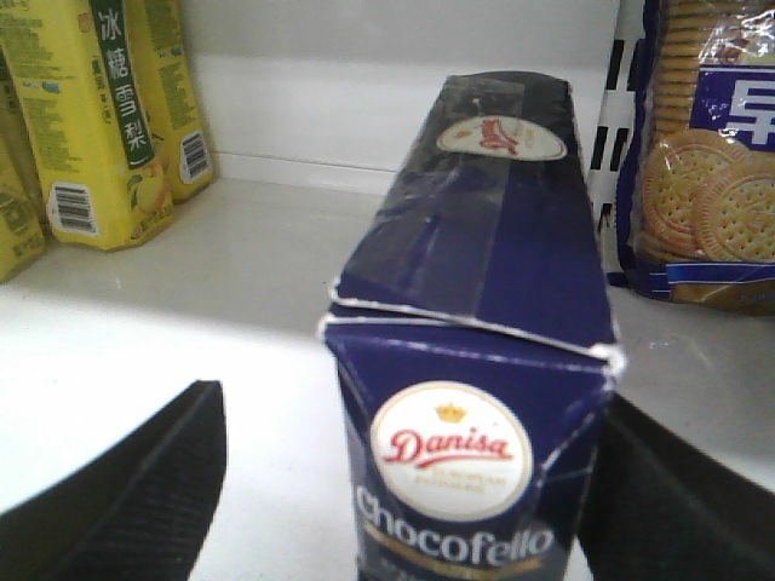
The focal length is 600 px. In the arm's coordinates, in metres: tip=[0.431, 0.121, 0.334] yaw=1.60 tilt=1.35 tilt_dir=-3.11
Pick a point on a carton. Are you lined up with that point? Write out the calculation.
Carton: pixel (466, 327)
Spot straight below the gripper: (388, 422)
Offset right in the image: about 0.011 m
Offset up in the image: about -0.018 m, after correcting for the viewing angle (in raw pixels, the point is above the landing spot)
Image right, in the arm's axes = (cos(yaw), sin(yaw)) = (cos(1.60), sin(1.60)) = (-0.029, 1.000)
Image up, in the arm's axes = (-sin(yaw), cos(yaw)) = (-1.000, -0.029)
Move = offset right * image right + offset up * image up = 0.011 * (-0.029, 1.000) + (-0.018) * (-1.000, -0.029) = (0.018, 0.012) m
Goal = tip + move = (0.431, 0.121) + (0.018, 0.012) = (0.449, 0.133) m
Distance to move = sqrt(0.018^2 + 0.012^2) = 0.022 m
Lined up (within 0.02 m)? 0.022 >= 0.02, so no
